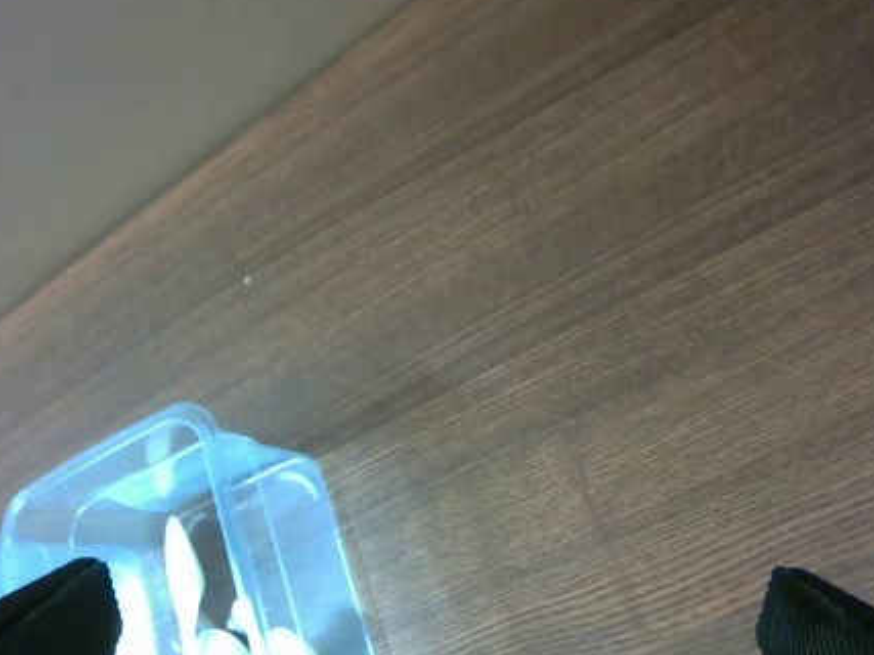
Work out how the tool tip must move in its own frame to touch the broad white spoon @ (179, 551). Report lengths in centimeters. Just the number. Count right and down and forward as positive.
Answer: -15.1, 19.3, 22.7
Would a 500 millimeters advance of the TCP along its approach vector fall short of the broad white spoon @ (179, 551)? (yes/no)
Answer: No
